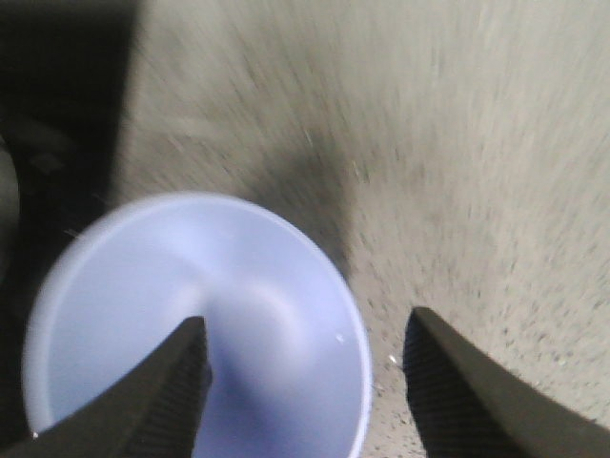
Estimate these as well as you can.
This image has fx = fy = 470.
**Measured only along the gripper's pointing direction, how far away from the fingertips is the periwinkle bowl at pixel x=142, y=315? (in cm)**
about 12.4 cm

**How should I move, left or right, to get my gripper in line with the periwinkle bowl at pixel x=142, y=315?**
left

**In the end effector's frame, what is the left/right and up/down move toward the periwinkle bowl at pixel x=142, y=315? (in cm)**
left by 9.0 cm, down by 6.8 cm

